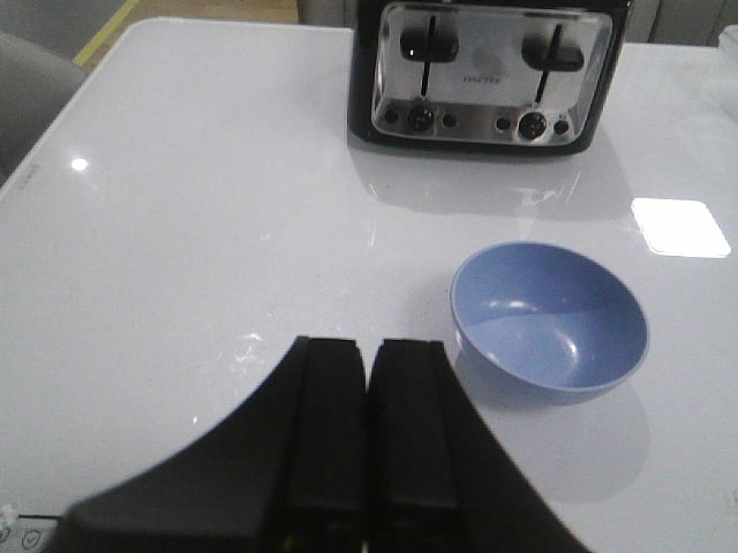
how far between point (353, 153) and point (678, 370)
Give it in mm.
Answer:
375 mm.
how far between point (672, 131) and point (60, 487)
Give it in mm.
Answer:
715 mm.
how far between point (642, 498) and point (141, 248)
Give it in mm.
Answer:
432 mm.
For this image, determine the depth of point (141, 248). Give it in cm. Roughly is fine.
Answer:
50 cm.
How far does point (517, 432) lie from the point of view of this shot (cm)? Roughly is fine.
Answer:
39 cm.
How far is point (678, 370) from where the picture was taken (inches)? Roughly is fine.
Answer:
17 in.
